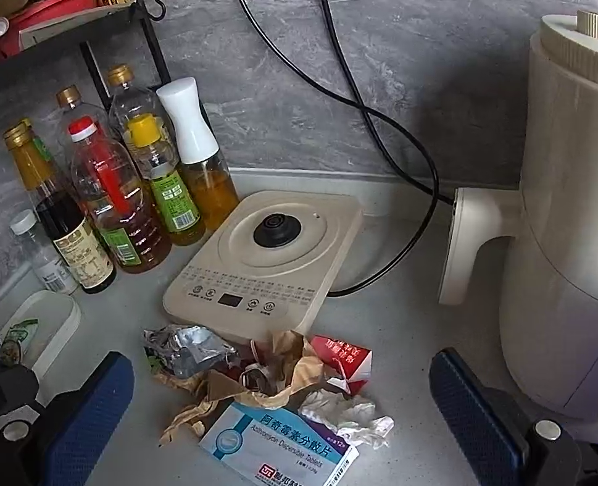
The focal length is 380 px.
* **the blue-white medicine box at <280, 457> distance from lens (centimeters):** 24.4
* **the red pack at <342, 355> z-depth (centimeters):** 31.3
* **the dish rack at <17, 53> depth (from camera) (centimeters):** 26.4
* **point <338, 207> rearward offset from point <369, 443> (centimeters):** 21.7
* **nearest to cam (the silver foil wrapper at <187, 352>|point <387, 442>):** point <387, 442>
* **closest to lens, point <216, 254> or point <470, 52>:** point <470, 52>
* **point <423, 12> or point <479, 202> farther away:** point <423, 12>
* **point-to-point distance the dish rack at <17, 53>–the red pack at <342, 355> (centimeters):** 42.8
